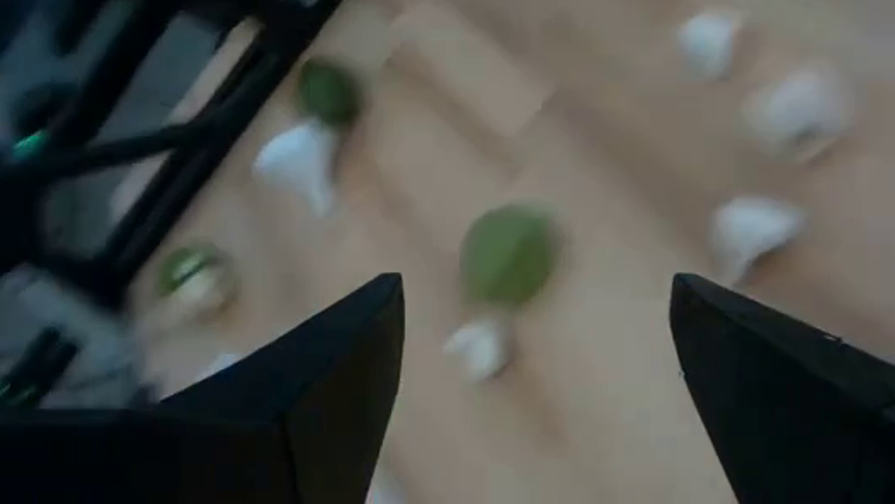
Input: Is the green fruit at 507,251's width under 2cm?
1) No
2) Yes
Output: 1)
